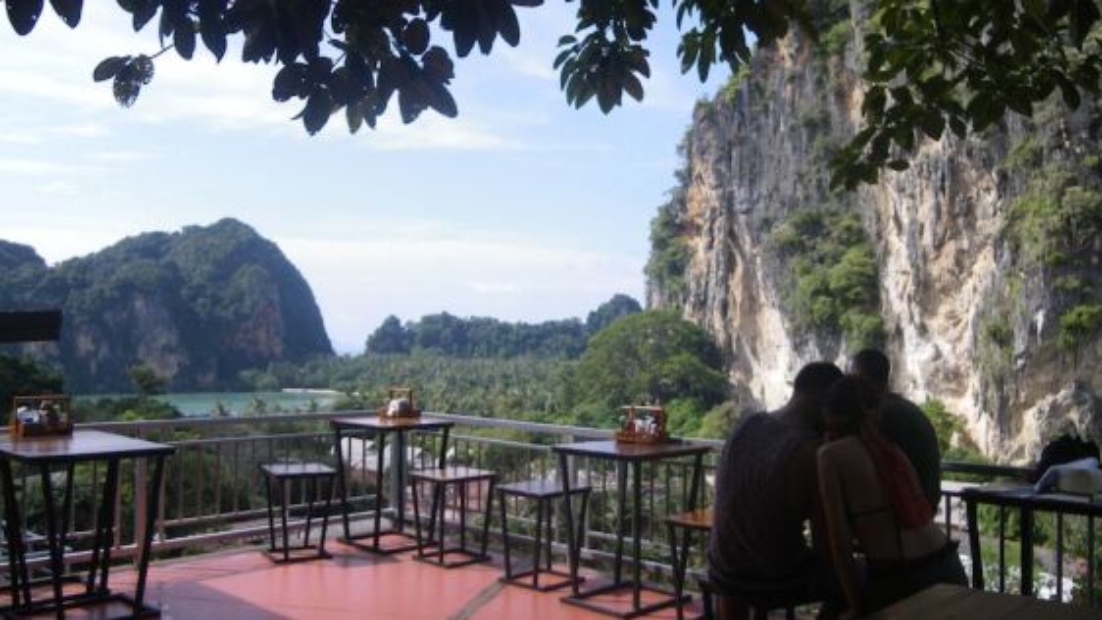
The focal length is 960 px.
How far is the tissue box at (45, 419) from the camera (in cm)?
491.0
